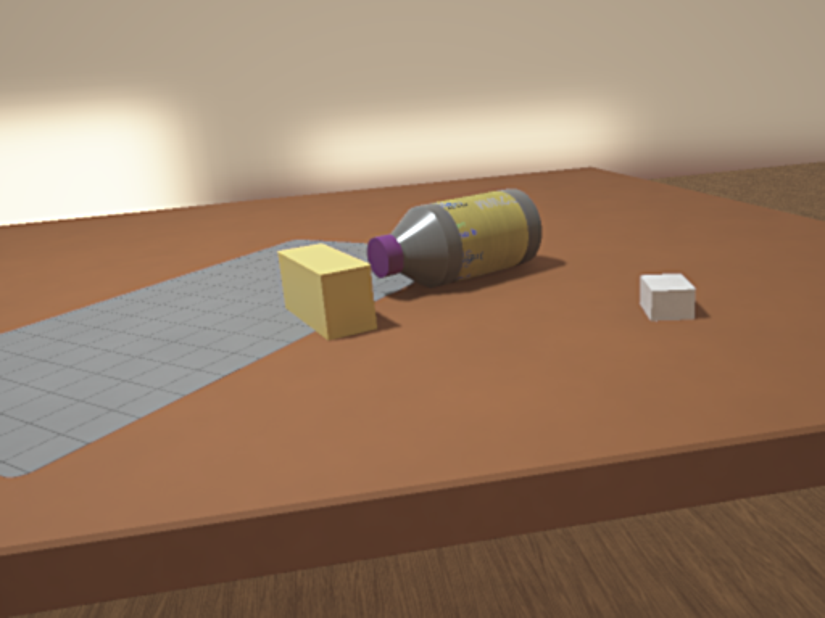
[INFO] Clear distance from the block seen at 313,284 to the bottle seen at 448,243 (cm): 2.9
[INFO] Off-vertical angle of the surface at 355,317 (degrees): 0
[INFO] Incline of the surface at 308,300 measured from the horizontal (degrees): 90
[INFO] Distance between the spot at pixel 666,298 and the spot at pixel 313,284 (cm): 21.5
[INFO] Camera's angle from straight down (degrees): 72
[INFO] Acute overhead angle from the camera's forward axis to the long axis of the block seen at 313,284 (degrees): 26
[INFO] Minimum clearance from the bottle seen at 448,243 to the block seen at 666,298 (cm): 11.2
